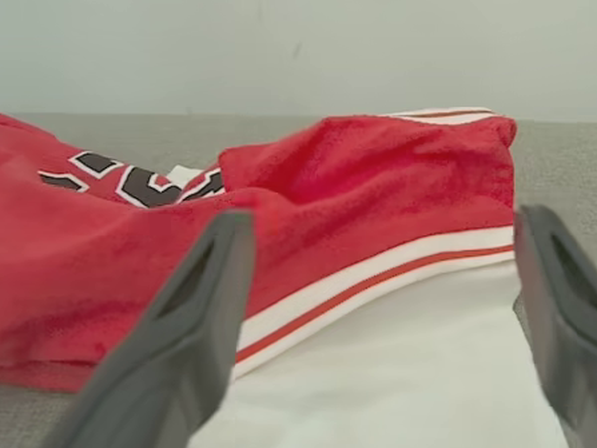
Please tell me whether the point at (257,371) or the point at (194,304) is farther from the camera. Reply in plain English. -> Of the two, the point at (257,371) and the point at (194,304), the farther is the point at (257,371).
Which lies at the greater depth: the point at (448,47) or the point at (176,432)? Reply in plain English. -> Between the point at (448,47) and the point at (176,432), the more distant from the lens is the point at (448,47).
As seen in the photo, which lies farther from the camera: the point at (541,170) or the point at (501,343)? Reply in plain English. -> Comparing the point at (501,343) and the point at (541,170), the more distant object is the point at (541,170).
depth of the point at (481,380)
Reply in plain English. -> The distance from the camera to the point at (481,380) comes out to 23.0 cm.
